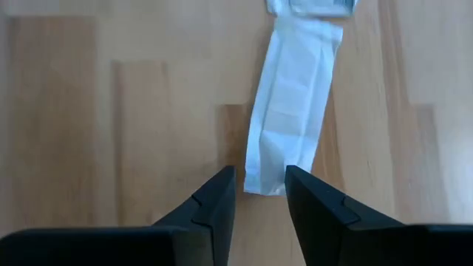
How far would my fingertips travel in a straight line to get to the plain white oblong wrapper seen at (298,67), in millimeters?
57

